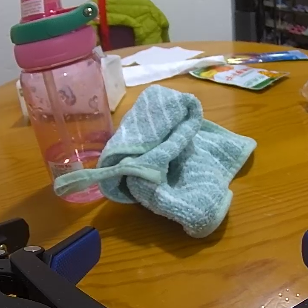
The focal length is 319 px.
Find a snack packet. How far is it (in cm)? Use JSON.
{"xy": [239, 75], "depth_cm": 53.2}
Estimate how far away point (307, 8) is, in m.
2.982
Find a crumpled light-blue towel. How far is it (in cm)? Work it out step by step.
Location: (177, 162)
Edge pixels: (142, 205), (179, 92)
Size in the image = sqrt((179 - 142)^2 + (205 - 92)^2) = 119 px
Actual size: about 9.8 cm
Depth = focal length * actual size / size in the image = 319 * 9.8 / 119 = 26.3 cm
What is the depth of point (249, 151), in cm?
29.8
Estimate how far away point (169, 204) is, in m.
0.222
